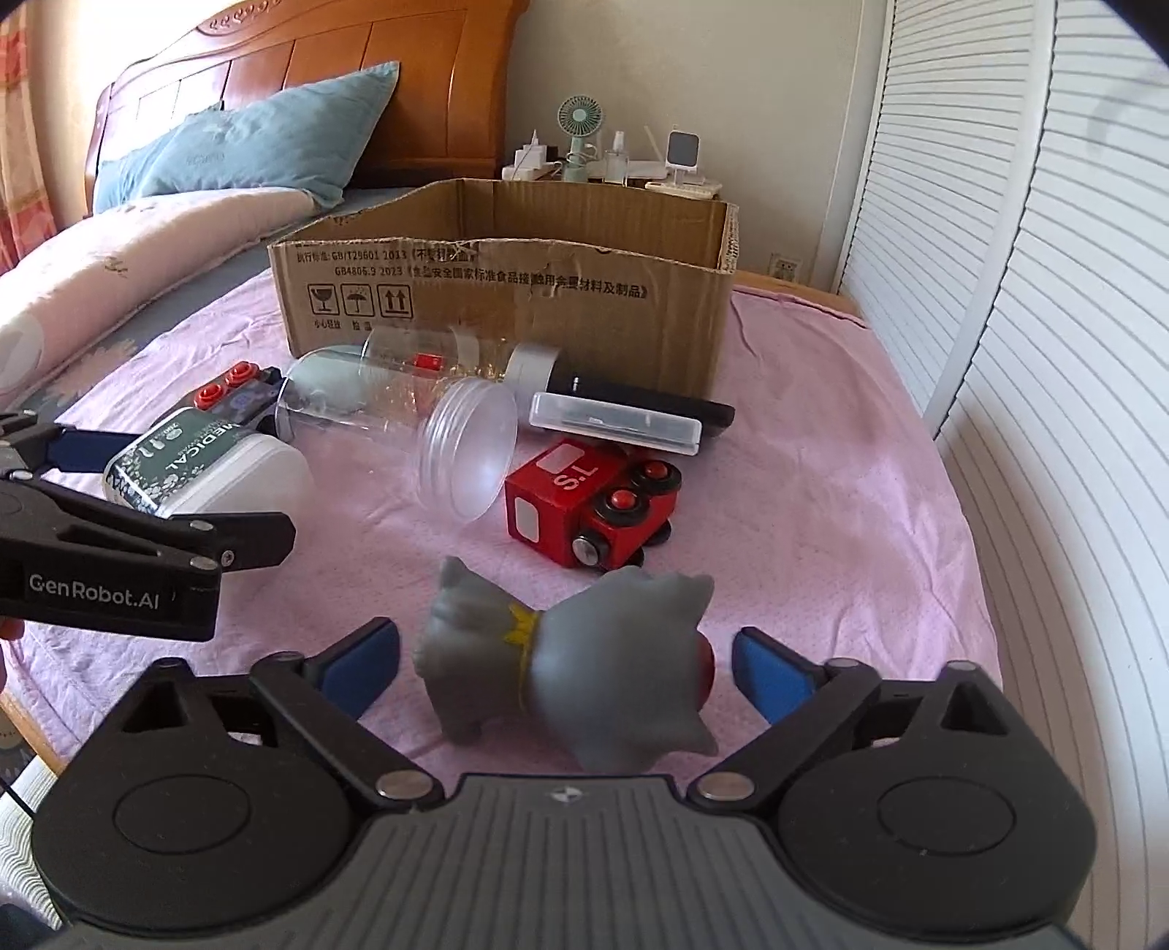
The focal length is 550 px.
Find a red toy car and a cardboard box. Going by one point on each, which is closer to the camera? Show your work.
Red toy car: pixel (590, 506), depth ≈ 17.9 cm
Cardboard box: pixel (611, 275), depth ≈ 22.1 cm
Depths: 17.9 < 22.1
Answer: red toy car
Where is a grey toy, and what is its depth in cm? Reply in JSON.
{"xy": [614, 668], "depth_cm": 11.8}
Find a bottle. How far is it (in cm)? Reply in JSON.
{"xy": [614, 159], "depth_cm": 99.2}
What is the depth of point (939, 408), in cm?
54.2
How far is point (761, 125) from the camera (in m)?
0.987
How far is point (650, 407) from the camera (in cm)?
21.1
